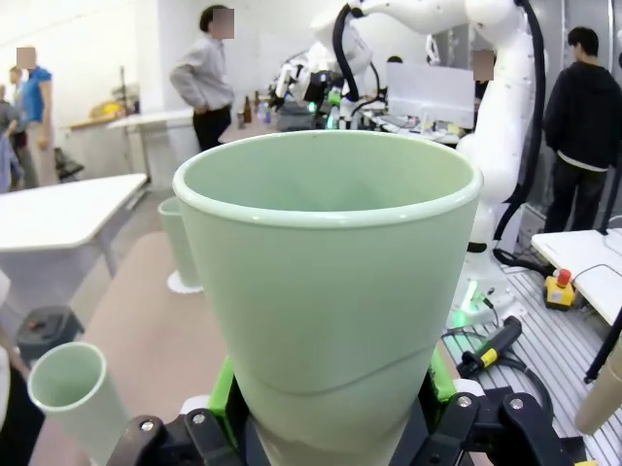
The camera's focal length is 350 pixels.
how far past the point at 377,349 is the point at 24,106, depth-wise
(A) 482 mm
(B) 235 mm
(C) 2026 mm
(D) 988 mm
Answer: C
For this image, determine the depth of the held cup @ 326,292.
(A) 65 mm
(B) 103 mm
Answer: A
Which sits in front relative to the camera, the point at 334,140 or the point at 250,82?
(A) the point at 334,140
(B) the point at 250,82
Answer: A
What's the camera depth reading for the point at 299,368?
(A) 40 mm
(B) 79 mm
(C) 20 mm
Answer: B
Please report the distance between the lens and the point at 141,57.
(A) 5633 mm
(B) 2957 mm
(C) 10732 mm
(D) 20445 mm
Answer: B
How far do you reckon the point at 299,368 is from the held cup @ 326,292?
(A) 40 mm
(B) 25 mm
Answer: B
